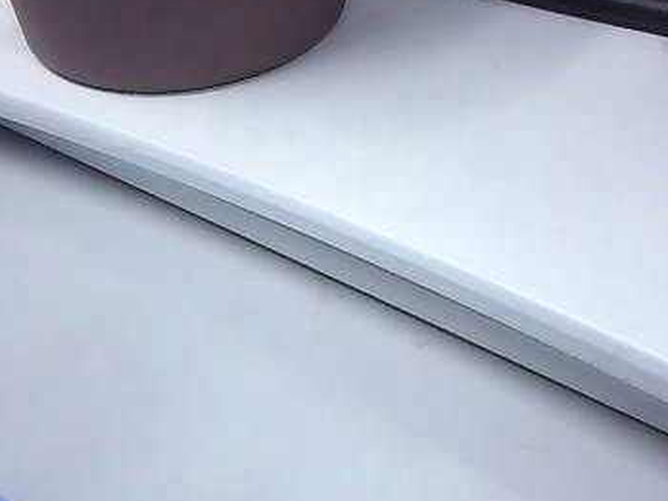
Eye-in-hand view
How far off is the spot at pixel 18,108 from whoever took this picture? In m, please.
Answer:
Around 0.409 metres.
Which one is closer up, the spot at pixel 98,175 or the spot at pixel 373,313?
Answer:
The spot at pixel 373,313.
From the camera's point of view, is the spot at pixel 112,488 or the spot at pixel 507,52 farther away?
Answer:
The spot at pixel 507,52.
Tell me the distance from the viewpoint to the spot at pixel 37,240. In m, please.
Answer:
Around 0.403 metres.
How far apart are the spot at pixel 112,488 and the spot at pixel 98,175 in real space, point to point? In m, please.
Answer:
Around 0.187 metres.
